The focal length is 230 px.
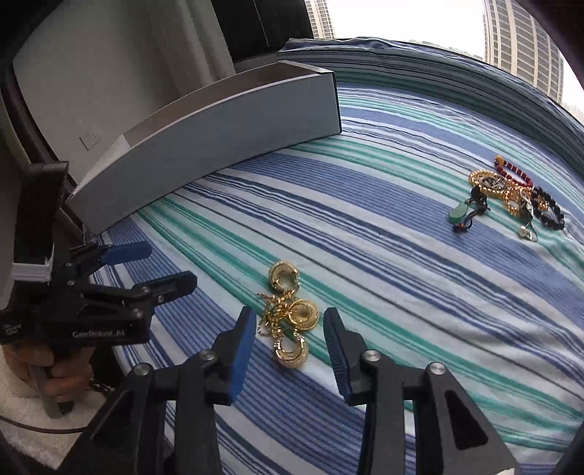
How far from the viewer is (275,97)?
231 mm

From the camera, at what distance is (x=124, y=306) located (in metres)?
0.102

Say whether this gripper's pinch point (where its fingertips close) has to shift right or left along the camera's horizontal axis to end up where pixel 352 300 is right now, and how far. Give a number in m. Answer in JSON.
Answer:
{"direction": "right", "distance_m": 0.044}

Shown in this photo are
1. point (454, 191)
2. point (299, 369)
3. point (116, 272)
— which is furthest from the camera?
point (116, 272)

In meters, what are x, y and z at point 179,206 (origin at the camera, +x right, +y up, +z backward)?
(-0.147, 0.060, -0.271)

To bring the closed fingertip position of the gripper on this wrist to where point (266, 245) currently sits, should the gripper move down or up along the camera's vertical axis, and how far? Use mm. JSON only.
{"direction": "up", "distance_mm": 42}

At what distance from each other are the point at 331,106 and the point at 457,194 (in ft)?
0.641

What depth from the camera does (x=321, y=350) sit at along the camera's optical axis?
13.7 cm

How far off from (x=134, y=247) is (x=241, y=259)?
0.116 m

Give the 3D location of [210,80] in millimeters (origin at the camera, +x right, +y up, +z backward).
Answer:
(-308, 670, -648)

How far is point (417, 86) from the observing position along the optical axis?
1.193 feet

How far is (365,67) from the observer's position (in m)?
0.408

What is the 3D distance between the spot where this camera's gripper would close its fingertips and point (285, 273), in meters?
0.052

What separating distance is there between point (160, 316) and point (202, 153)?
216 mm

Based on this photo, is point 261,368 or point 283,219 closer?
point 261,368

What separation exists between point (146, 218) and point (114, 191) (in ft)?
0.266

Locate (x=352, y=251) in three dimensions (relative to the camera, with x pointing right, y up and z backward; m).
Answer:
(0.051, 0.001, -0.176)

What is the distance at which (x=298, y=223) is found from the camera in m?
0.206

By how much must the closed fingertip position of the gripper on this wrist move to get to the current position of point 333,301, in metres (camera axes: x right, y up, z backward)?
(0.031, 0.001, -0.027)

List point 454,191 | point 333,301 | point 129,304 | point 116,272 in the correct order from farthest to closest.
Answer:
1. point 116,272
2. point 454,191
3. point 333,301
4. point 129,304

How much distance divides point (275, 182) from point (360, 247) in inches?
5.07

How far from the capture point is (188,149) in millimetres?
259

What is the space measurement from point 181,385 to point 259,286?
11.9cm

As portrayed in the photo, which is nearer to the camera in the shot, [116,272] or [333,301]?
[333,301]

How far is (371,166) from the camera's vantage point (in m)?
0.234

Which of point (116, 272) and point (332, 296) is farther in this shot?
point (116, 272)

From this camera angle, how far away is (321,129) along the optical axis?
0.915 feet
